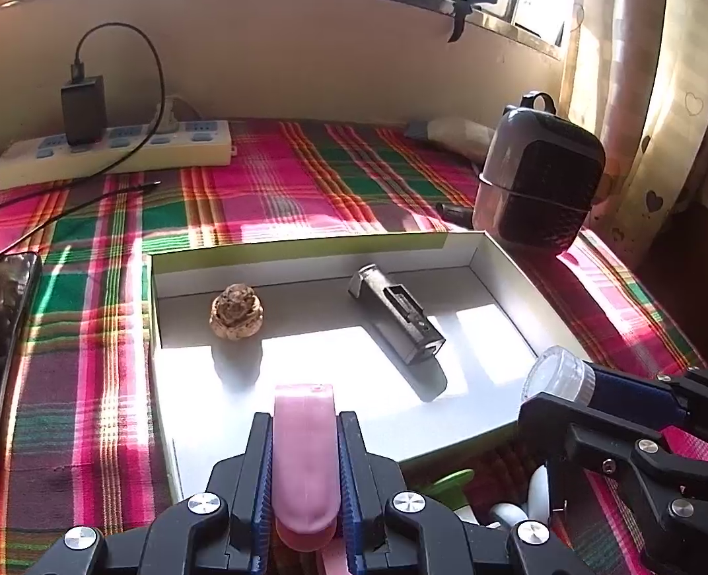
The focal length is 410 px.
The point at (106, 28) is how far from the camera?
34 cm.
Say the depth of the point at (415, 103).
57 cm.
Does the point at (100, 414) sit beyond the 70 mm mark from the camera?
Yes.
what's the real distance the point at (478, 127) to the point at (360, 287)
38 cm.
